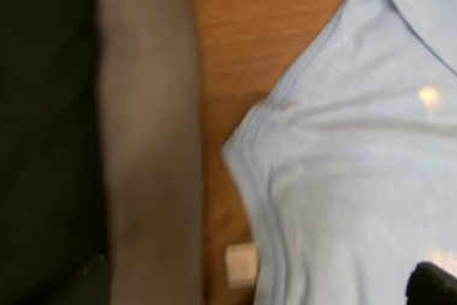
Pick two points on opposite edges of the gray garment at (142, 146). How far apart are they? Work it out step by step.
True size ≈ 6.1 cm
Opposite edges: (103, 146), (199, 146)
Apparent size = 199 − 103 = 96 px
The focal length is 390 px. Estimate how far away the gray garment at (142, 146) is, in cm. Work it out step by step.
Distance = focal length × true size ÷ apparent size = 390 × 6.1 ÷ 96 = 24.8 cm
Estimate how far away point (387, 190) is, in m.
0.292
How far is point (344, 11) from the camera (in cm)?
29.9
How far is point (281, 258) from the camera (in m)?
0.295
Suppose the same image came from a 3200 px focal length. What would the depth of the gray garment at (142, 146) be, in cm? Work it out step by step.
Distance = focal length × true size ÷ apparent size = 3200 × 6.1 ÷ 96 = 203.3 cm
